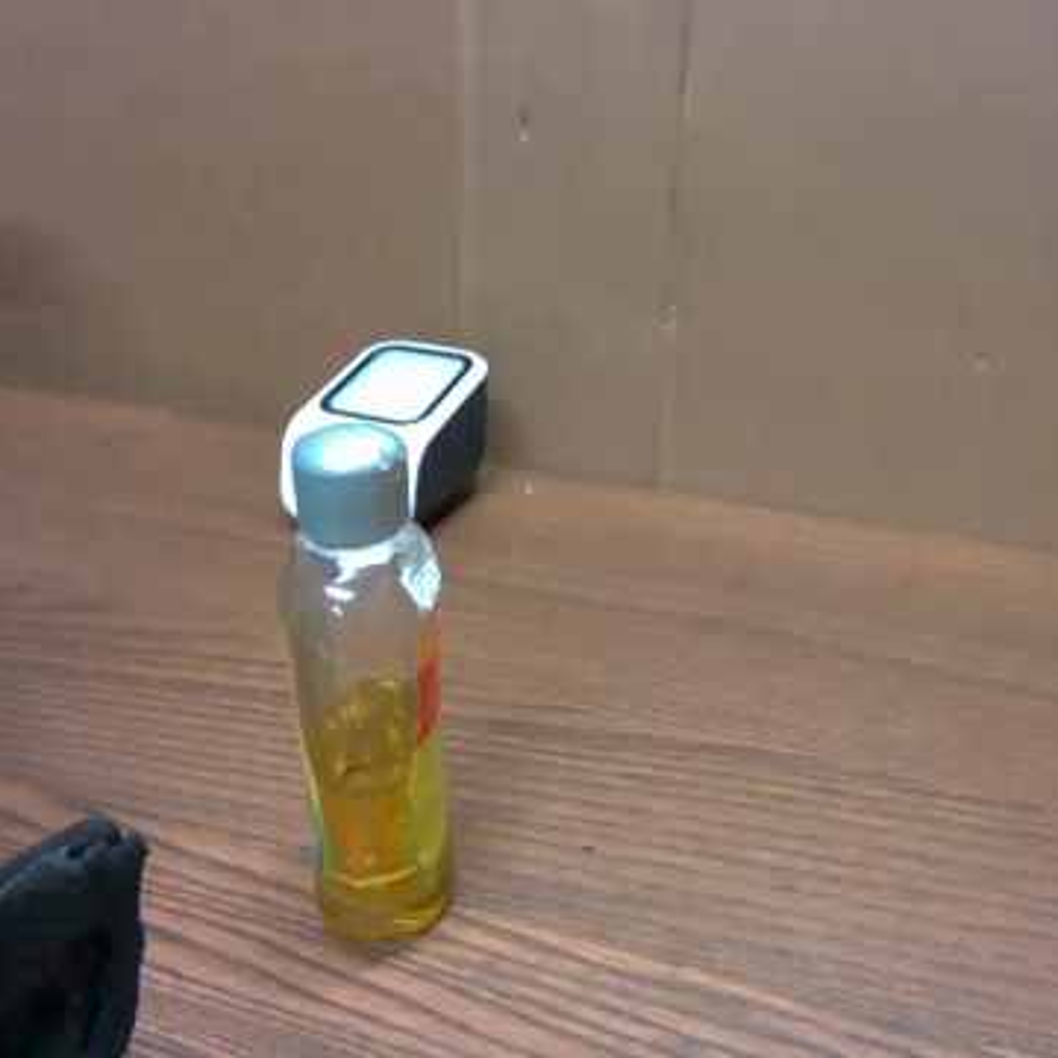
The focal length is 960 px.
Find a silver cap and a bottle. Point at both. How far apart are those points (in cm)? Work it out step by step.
Silver cap: at (348, 456), depth ≈ 25.3 cm
Bottle: at (362, 583), depth ≈ 26.0 cm
Difference in the image plane ≈ 3.4 cm
Depth difference = 26.0 - 25.3 = 0.7 cm
Distance = √(difference in the image plane² + depth difference²) = √(3.4² + 0.7²) = 3.5 cm
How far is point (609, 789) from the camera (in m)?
0.381
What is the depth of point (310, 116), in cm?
62.9
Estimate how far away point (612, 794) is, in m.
0.377
